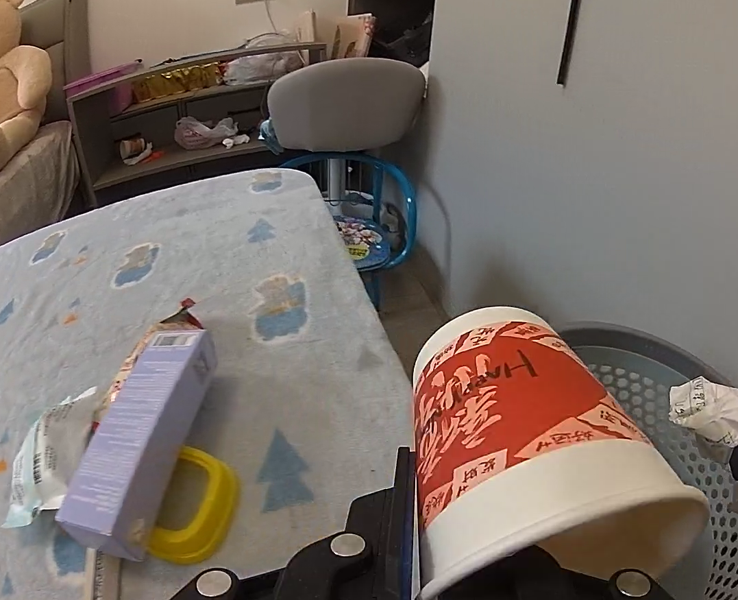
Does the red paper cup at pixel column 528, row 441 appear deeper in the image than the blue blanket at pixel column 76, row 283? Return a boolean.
false
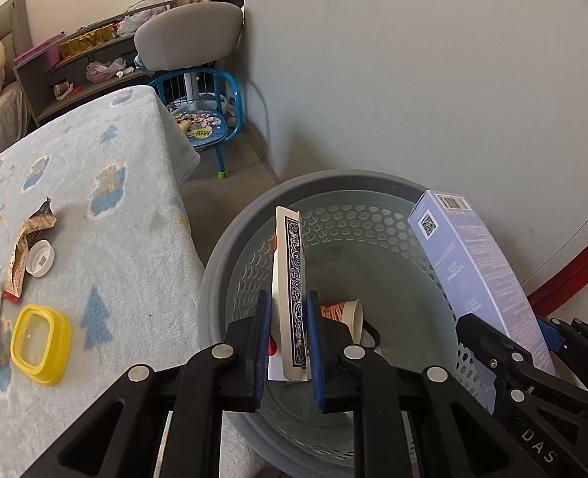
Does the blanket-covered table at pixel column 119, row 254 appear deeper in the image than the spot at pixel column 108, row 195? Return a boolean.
false
